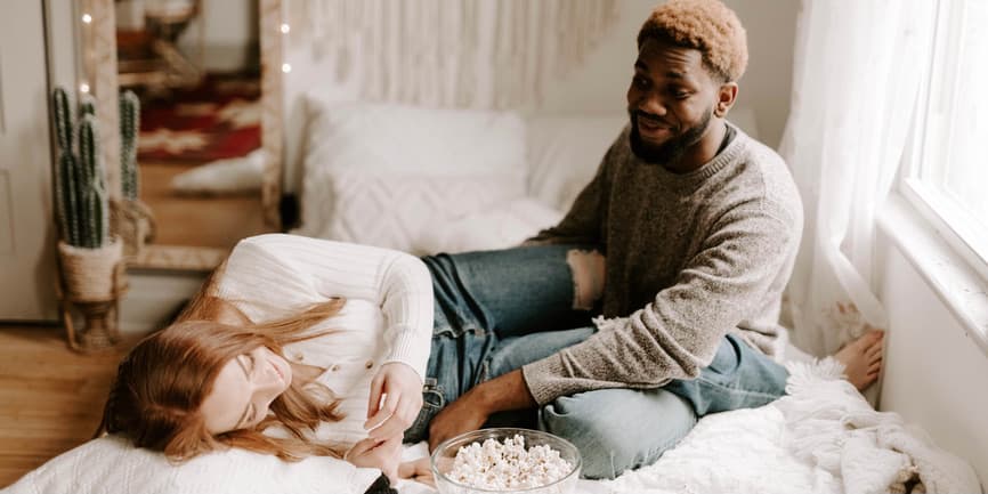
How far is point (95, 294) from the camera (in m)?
3.04
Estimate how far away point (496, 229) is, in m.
2.57
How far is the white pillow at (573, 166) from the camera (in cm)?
291.2
